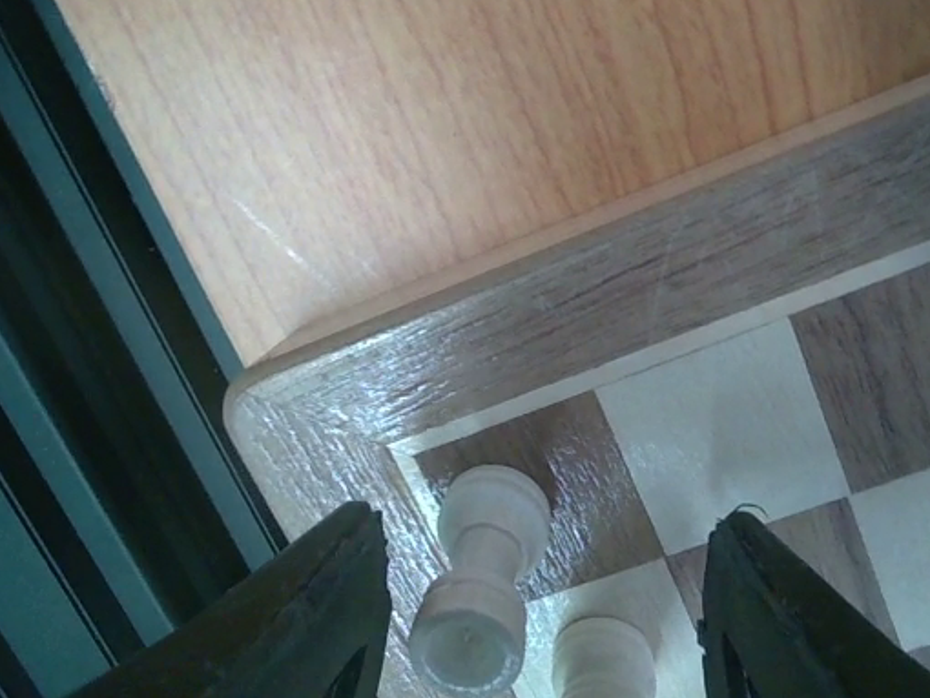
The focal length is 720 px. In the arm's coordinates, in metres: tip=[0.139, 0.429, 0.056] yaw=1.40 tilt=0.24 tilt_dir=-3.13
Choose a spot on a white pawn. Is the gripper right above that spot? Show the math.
White pawn: at (467, 635)
Where the gripper would land: (556, 497)
Offset right in the picture ≈ -0.009 m
Offset up in the picture ≈ -0.006 m
Picture right, in the arm's axes = (cos(yaw), sin(yaw)) = (cos(1.40), sin(1.40)) = (0.170, 0.985)
Picture up, in the arm's axes = (-sin(yaw), cos(yaw)) = (-0.985, 0.170)
Move = offset right · picture right + offset up · picture up = -0.009 · (0.170, 0.985) + (-0.006) · (-0.985, 0.170) = (0.004, -0.010) m
New position = tip + move = (0.139, 0.429) + (0.004, -0.010) = (0.143, 0.419) m
Length of the move = √(0.004² + (-0.010)²) = 0.011 m
Lined up (within 0.02 m)? 0.011 < 0.02, so yes
